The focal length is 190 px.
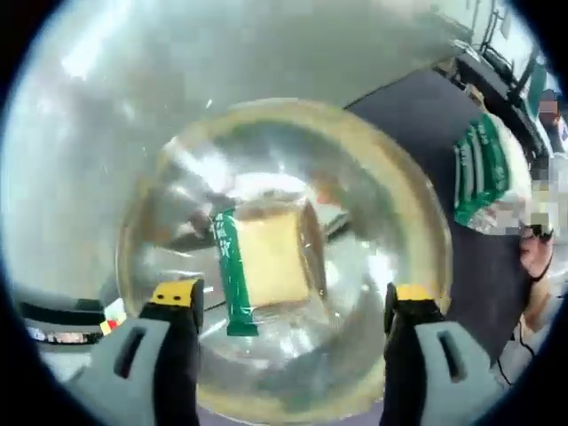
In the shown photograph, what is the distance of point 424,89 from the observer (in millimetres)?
302

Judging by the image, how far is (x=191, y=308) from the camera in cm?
7.5

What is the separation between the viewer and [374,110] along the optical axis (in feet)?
0.95

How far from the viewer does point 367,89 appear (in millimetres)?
296

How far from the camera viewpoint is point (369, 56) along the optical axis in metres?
0.22

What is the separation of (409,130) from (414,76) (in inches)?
9.40

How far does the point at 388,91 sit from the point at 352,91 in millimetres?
107

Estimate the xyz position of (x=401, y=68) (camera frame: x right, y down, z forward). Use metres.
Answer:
(0.270, -0.328, 0.297)

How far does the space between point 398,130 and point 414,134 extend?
0.03m

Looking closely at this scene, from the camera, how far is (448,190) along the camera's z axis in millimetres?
223

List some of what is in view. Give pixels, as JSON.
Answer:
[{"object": "green-striped packet", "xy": [484, 169]}, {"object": "dark mat", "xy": [444, 124]}]

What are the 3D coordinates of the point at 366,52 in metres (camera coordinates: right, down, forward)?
(0.127, -0.250, 0.210)

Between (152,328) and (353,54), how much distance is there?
14.08 inches

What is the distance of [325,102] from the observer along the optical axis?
265 millimetres

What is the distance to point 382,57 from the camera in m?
0.23
